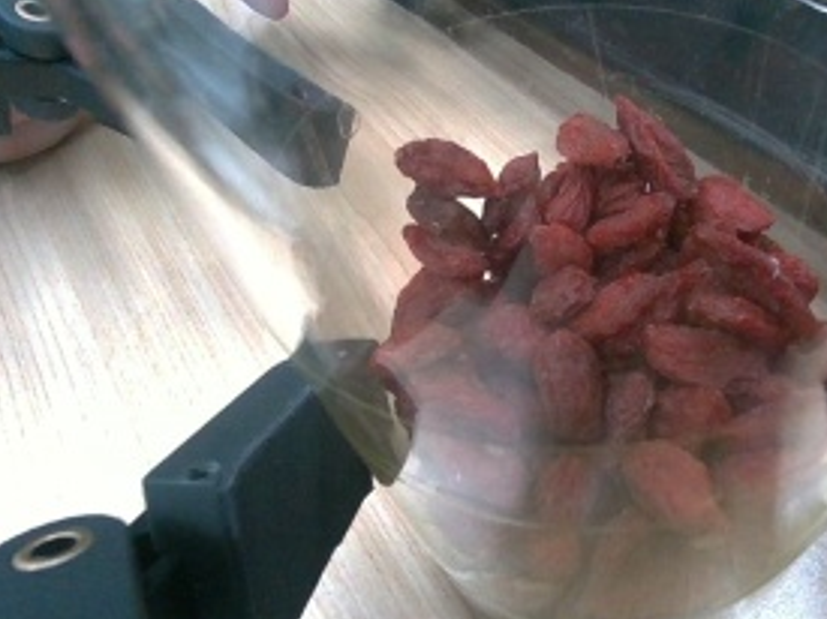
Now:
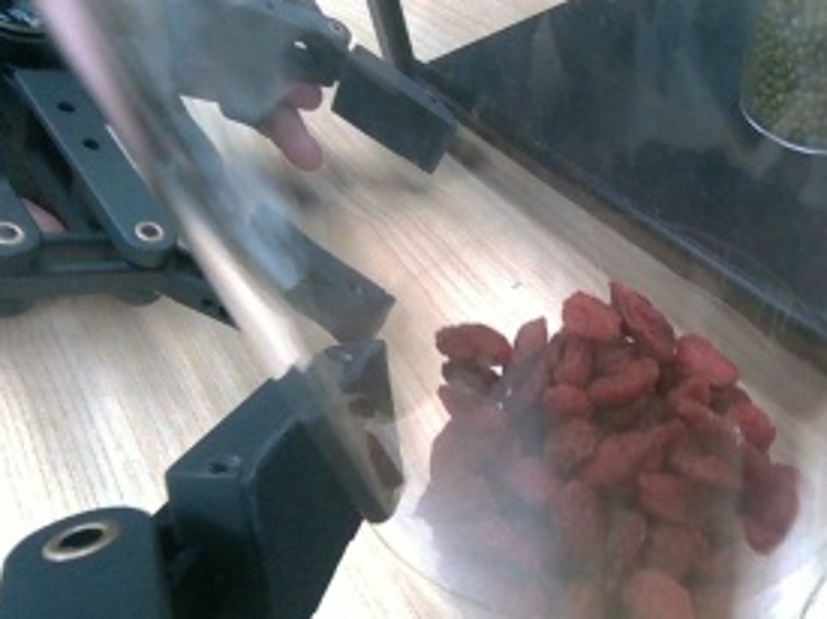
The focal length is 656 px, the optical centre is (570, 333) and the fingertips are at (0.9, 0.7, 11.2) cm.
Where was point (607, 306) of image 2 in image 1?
[613, 129]
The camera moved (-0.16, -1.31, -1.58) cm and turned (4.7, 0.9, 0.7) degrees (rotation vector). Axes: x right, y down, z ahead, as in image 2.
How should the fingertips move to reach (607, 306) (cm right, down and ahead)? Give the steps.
In image 1: (613, 129)
Lens distortion: small
With the camera's turn undone = (613, 129) rotated by (-4.7, -0.9, -0.7) degrees = (600, 186)
Parallax in y = 186 − 306 = -120 px
Pixels from centre = 186 − 333 = -147 px
Depth = (focal length × move down − pixels from centre × move ahead) / parallax = (656 × (-1.31) − (-147) × (-1.58)) / (-120) = (-859.36 − 232.26) / (-120) = -1091.62 / (-120) = 9.1 cm
Right of the camera = (x − centre x) × depth / focal length = (607 − 570) × 9.1 / 656 = 0.5 cm
Down from the camera = (y − centre y) × depth / focal length = (306 − 333) × 9.1 / 656 = -0.4 cm
From the fingertips = (right, down, depth) − fingertips = (0.5, -0.4, 9.1) − (0.9, 0.7, 11.2) = (-0.4, -1.1, -2.1) cm
Would the fingertips close on that exact spot? maybe
